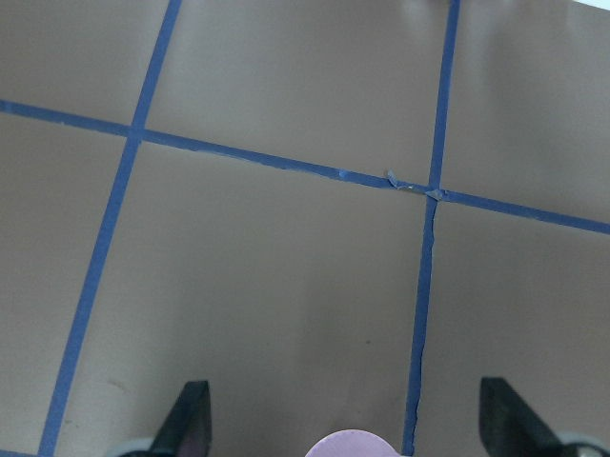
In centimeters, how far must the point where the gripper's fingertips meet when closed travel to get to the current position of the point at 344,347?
17.3

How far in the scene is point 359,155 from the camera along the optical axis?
1.216 feet

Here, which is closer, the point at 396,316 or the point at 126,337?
the point at 126,337

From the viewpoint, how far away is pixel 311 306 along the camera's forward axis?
1.098 feet

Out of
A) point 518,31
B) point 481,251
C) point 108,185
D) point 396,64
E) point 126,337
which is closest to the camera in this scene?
point 126,337

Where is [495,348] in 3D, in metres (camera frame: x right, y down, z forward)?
(0.147, 0.093, 0.345)

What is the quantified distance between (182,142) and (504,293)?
0.940 feet

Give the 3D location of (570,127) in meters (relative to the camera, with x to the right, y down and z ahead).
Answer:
(0.242, -0.095, 0.407)

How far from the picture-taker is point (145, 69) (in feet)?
1.20

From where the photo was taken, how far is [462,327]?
0.35 m

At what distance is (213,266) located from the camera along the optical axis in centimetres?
33.2

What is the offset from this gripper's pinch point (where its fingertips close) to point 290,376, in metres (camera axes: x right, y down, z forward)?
(-0.025, 0.049, 0.160)

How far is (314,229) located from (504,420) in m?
0.24

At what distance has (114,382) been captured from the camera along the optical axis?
305 mm

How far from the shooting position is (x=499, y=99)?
0.40 m

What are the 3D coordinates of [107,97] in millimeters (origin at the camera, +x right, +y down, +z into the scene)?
(-161, -107, 354)

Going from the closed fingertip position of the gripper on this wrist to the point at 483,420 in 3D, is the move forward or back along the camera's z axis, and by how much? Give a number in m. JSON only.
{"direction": "back", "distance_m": 0.019}

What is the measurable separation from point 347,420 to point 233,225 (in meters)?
0.17

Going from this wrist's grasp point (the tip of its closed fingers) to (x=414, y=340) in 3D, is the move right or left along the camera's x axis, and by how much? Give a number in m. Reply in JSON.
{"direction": "right", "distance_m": 0.069}

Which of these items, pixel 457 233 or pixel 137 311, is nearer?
pixel 137 311

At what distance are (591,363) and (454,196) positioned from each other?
172 mm

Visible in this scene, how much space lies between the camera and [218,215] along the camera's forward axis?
34.2 cm

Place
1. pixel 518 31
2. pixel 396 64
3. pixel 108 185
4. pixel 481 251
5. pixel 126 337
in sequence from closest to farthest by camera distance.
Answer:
pixel 126 337 → pixel 108 185 → pixel 481 251 → pixel 396 64 → pixel 518 31

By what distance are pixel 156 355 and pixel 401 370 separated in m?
0.18

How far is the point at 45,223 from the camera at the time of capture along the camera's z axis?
0.32 metres

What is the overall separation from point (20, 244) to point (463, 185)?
34.9cm

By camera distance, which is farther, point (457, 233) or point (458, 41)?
point (458, 41)
